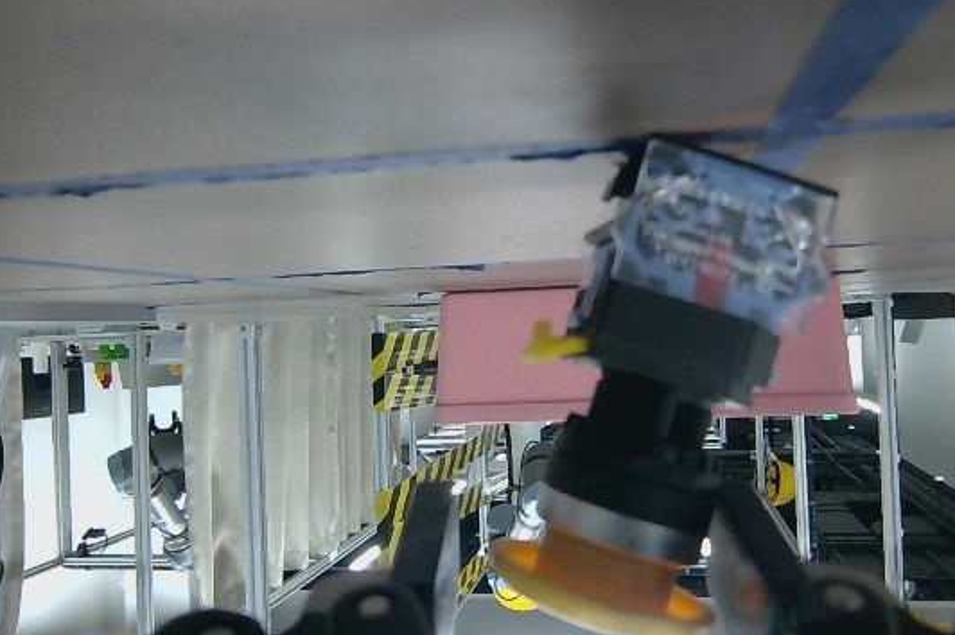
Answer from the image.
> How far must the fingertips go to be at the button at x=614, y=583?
About 2.4 cm.
